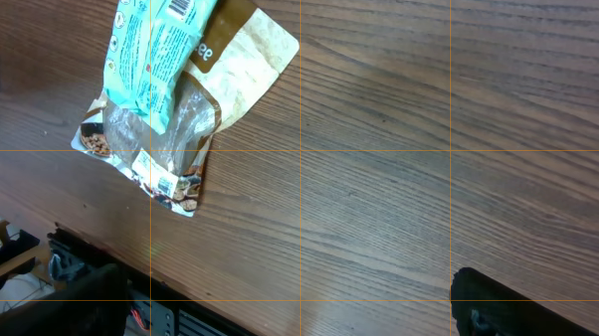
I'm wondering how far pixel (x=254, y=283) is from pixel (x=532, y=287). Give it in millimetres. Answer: Around 269mm.
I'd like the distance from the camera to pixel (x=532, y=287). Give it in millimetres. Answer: Estimated at 251mm.
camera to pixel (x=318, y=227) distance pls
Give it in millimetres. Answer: That's 307mm.
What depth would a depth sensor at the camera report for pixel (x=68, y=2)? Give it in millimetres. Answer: I'd estimate 315mm.
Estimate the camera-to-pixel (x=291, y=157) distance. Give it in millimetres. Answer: 288mm or so.
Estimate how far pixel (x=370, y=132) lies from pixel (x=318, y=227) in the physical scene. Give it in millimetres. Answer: That's roughly 107mm.
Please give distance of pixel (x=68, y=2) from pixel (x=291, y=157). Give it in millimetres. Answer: Approximately 273mm.
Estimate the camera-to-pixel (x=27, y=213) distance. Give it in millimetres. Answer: The camera is 533mm from pixel (x=27, y=213).
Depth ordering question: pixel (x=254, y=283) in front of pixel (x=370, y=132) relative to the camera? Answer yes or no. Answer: No.
